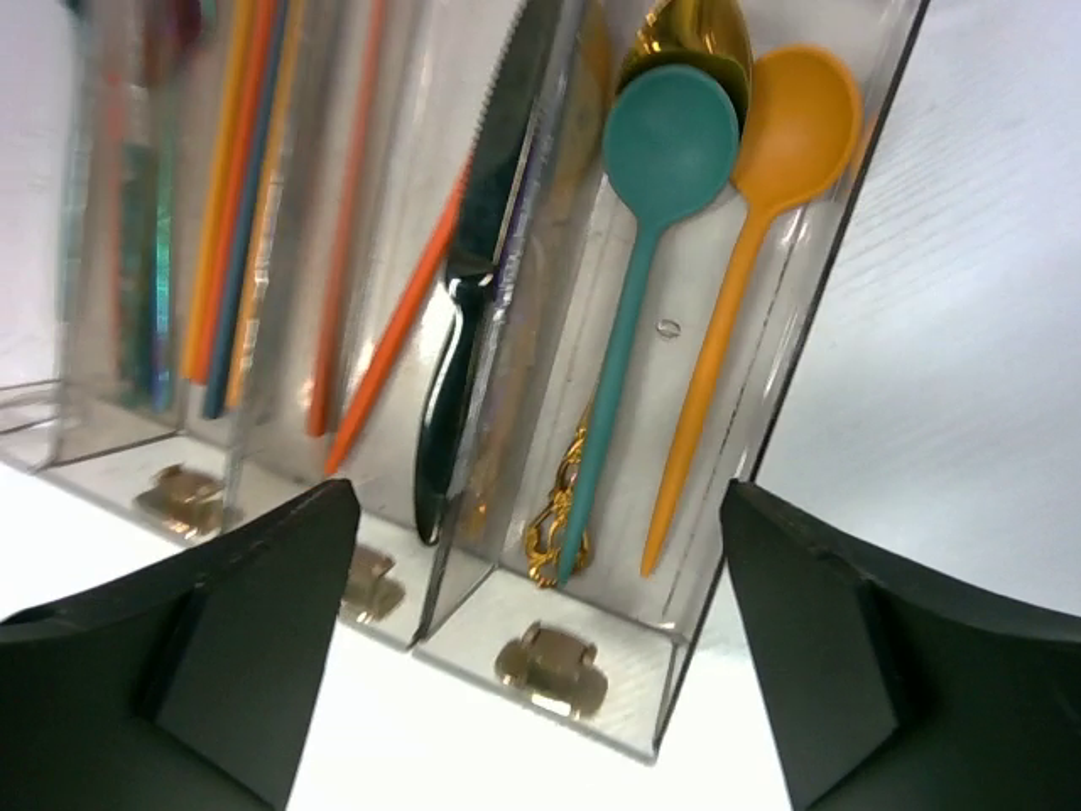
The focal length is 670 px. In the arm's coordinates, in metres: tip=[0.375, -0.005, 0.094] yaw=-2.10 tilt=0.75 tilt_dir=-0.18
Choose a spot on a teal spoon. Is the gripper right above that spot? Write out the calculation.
Teal spoon: pixel (651, 235)
Where the gripper would land: (614, 424)
Gap right in the image ≈ 0.012 m
Gap up in the image ≈ 0.063 m
Image right, in the arm's axes = (cos(yaw), sin(yaw)) = (cos(-2.10), sin(-2.10)) = (-0.505, -0.863)
Image up, in the arm's axes = (-sin(yaw), cos(yaw)) = (0.863, -0.505)
Move = gap right * image right + gap up * image up = 0.012 * (-0.505, -0.863) + 0.063 * (0.863, -0.505) = (0.048, -0.042) m
New position = tip + move = (0.375, -0.005) + (0.048, -0.042) = (0.423, -0.047) m
Distance to move = sqrt(0.048^2 + (-0.042)^2) = 0.064 m
Lined up (within 0.02 m)? 0.064 >= 0.02, so no
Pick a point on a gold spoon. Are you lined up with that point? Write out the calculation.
Gold spoon: pixel (676, 34)
Where the gripper would land: (614, 424)
Gap right in the image ≈ 0.022 m
Gap up in the image ≈ 0.116 m
Image right, in the arm's axes = (cos(yaw), sin(yaw)) = (cos(-2.10), sin(-2.10)) = (-0.505, -0.863)
Image up, in the arm's axes = (-sin(yaw), cos(yaw)) = (0.863, -0.505)
Move = gap right * image right + gap up * image up = 0.022 * (-0.505, -0.863) + 0.116 * (0.863, -0.505) = (0.089, -0.078) m
New position = tip + move = (0.375, -0.005) + (0.089, -0.078) = (0.464, -0.083) m
Distance to move = sqrt(0.089^2 + (-0.078)^2) = 0.118 m
Lined up (within 0.02 m)? 0.118 >= 0.02, so no
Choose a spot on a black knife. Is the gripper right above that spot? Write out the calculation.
Black knife: pixel (460, 340)
Where the gripper would land: (614, 424)
Gap right in the image ≈ -0.057 m
Gap up in the image ≈ 0.029 m
Image right, in the arm's axes = (cos(yaw), sin(yaw)) = (cos(-2.10), sin(-2.10)) = (-0.505, -0.863)
Image up, in the arm's axes = (-sin(yaw), cos(yaw)) = (0.863, -0.505)
Move = gap right * image right + gap up * image up = -0.057 * (-0.505, -0.863) + 0.029 * (0.863, -0.505) = (0.054, 0.035) m
New position = tip + move = (0.375, -0.005) + (0.054, 0.035) = (0.429, 0.030) m
Distance to move = sqrt(0.054^2 + 0.035^2) = 0.064 m
Lined up (within 0.02 m)? 0.064 >= 0.02, so no
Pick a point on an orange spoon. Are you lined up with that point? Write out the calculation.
Orange spoon: pixel (798, 132)
Where the gripper would land: (614, 424)
Gap right in the image ≈ 0.055 m
Gap up in the image ≈ 0.090 m
Image right, in the arm's axes = (cos(yaw), sin(yaw)) = (cos(-2.10), sin(-2.10)) = (-0.505, -0.863)
Image up, in the arm's axes = (-sin(yaw), cos(yaw)) = (0.863, -0.505)
Move = gap right * image right + gap up * image up = 0.055 * (-0.505, -0.863) + 0.090 * (0.863, -0.505) = (0.050, -0.093) m
New position = tip + move = (0.375, -0.005) + (0.050, -0.093) = (0.425, -0.098) m
Distance to move = sqrt(0.050^2 + (-0.093)^2) = 0.106 m
Lined up (within 0.02 m)? 0.106 >= 0.02, so no
